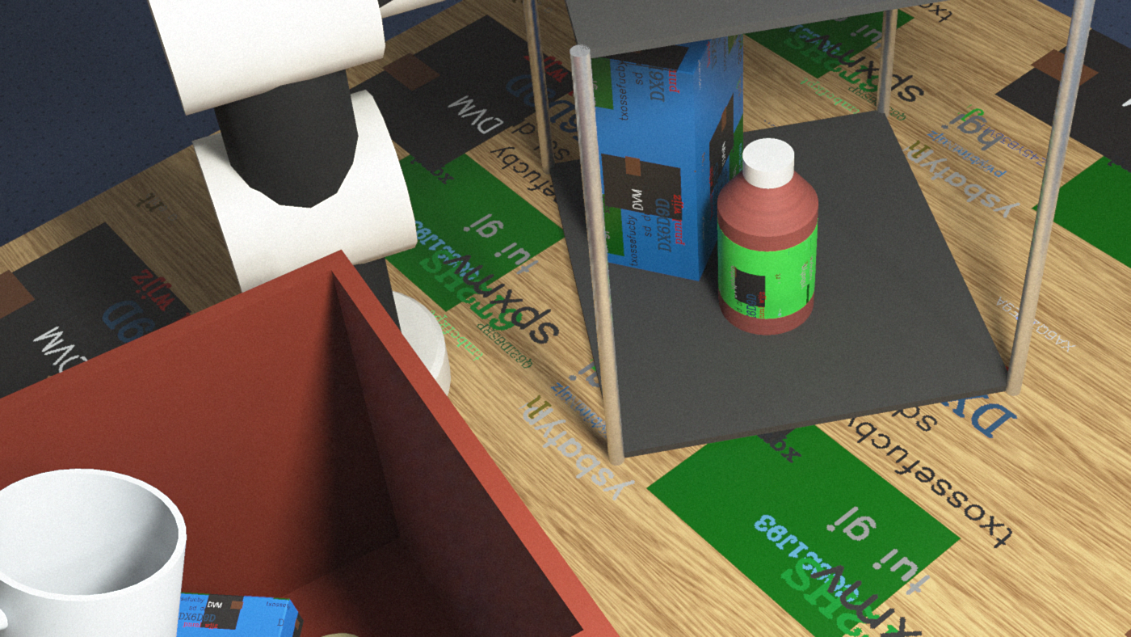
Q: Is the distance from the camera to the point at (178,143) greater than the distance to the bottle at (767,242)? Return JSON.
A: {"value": true}
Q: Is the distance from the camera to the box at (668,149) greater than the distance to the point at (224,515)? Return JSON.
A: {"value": true}
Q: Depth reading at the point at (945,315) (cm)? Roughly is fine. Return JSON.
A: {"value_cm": 101}
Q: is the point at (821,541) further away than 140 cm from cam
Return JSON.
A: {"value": false}
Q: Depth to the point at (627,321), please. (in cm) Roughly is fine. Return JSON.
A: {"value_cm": 103}
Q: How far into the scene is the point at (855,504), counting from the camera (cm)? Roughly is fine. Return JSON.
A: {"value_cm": 92}
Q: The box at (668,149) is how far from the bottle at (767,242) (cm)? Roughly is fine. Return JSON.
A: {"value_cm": 8}
